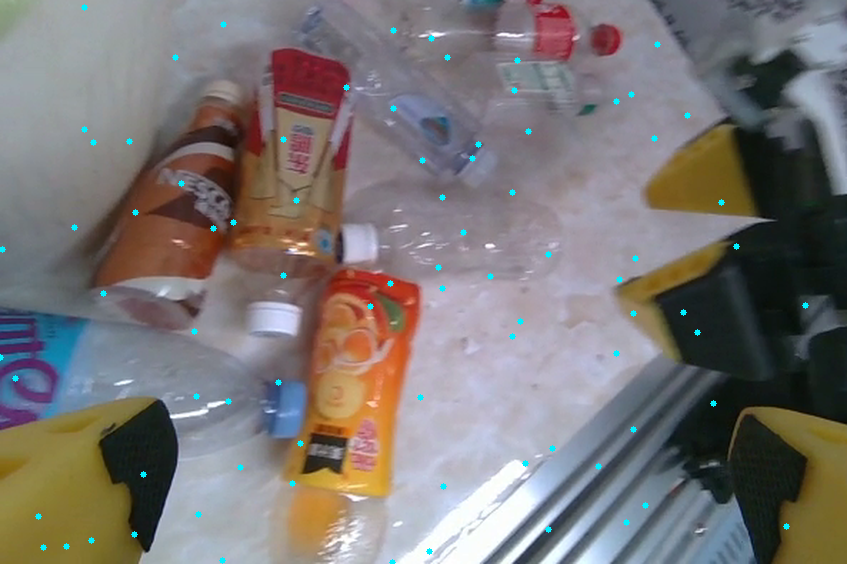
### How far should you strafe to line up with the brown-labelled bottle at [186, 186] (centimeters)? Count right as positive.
-14.8

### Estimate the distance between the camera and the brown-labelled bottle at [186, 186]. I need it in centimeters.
31.1

